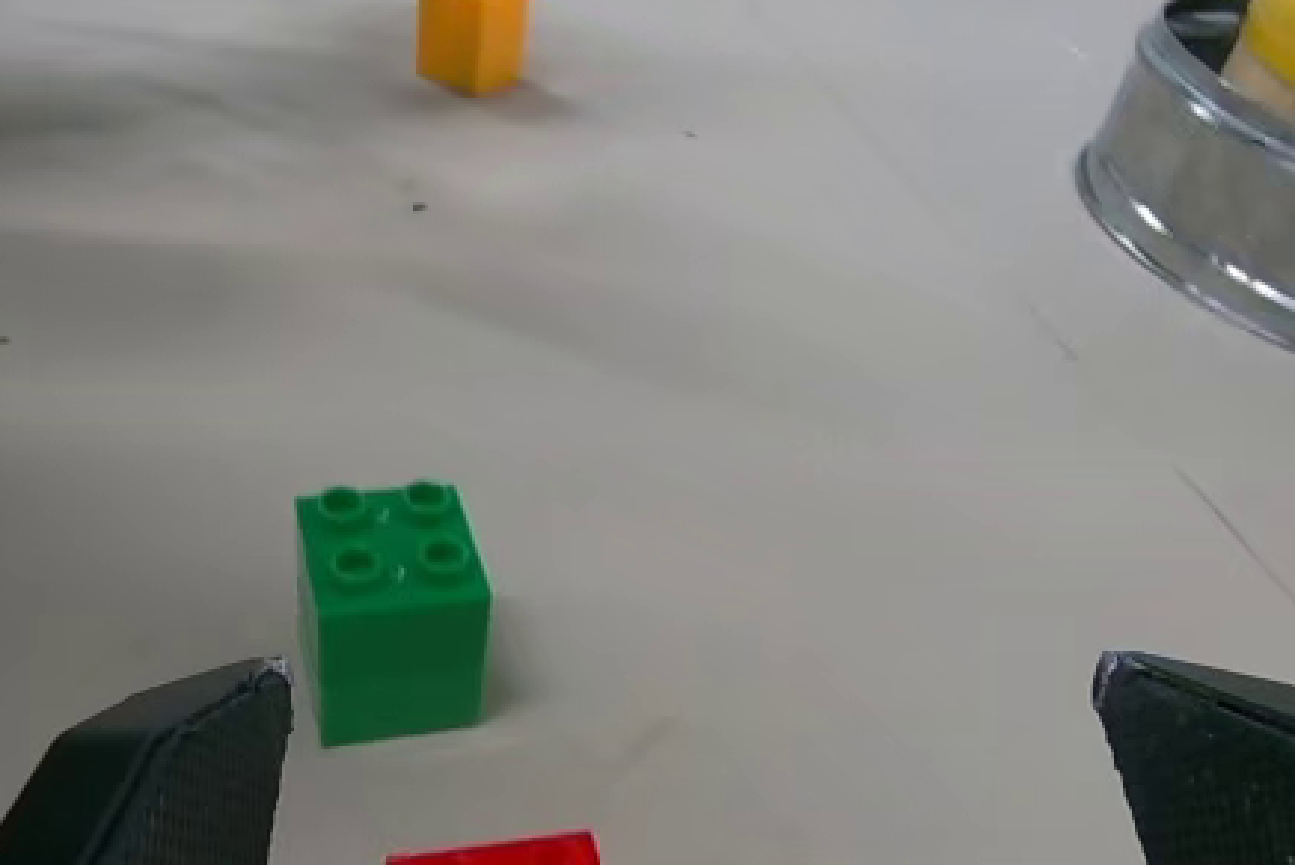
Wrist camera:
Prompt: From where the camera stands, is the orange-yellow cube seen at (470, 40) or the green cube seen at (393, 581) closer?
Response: the green cube

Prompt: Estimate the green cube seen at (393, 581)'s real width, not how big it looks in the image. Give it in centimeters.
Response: approximately 3.3 centimeters

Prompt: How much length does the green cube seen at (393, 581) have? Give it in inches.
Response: approximately 1.8 inches

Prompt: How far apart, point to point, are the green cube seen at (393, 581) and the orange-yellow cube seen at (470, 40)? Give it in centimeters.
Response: approximately 28.4 centimeters

